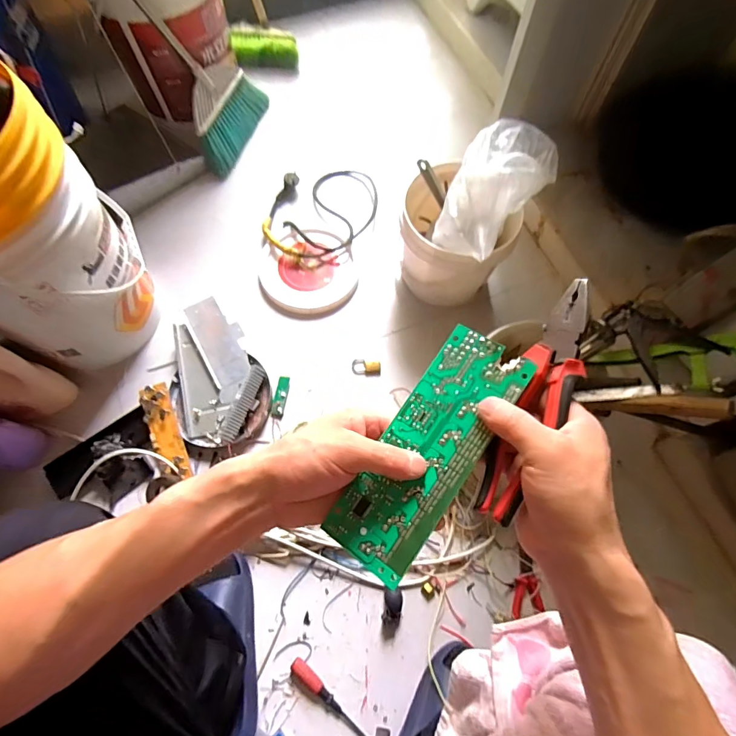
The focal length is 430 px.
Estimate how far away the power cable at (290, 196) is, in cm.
101.0
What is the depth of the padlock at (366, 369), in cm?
89.1
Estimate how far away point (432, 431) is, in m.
0.32
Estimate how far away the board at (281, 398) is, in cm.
85.9
